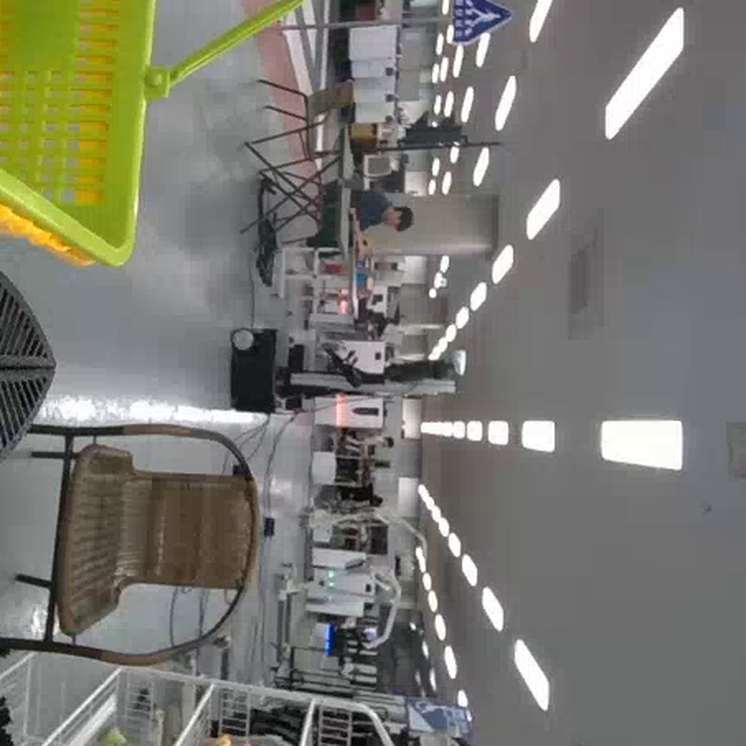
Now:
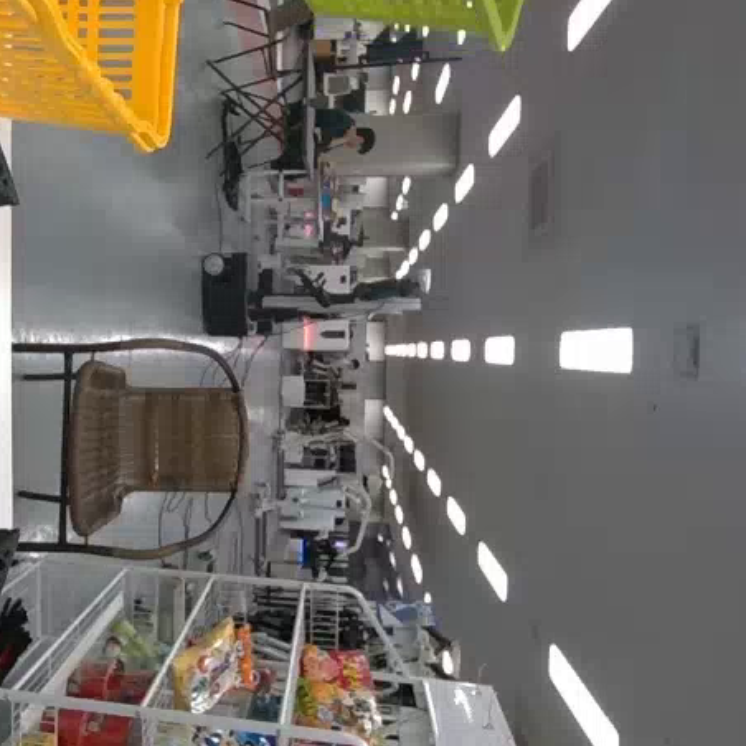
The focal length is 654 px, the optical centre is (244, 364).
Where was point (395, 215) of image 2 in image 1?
[433, 292]
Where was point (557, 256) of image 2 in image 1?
[598, 342]
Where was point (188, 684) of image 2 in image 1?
out of view
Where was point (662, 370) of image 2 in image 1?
[716, 468]
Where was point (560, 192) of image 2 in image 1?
[601, 277]
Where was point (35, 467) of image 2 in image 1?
[34, 550]
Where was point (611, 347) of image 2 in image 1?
[658, 440]
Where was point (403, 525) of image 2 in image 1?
[437, 613]
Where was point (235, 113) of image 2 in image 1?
[271, 191]
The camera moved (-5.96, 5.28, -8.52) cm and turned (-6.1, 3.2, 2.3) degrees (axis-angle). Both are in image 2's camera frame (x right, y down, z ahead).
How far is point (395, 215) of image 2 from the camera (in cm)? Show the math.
In image 1: (433, 292)
Lens distortion: small
With the camera's turn undone = (433, 292) rotated by (6.1, -3.2, -2.3) degrees = (393, 215)
Parallax in x = 393 - 395 = -2 px, too small to triangulate
Estimated depth ~ 904.7 cm
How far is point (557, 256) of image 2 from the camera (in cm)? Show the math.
In image 1: (598, 342)
Lens distortion: small
With the camera's turn undone = (598, 342) rotated by (6.1, -3.2, -2.3) degrees = (553, 260)
Parallax in x = 553 - 557 = -4 px, too small to triangulate
Estimated depth ~ 507.8 cm
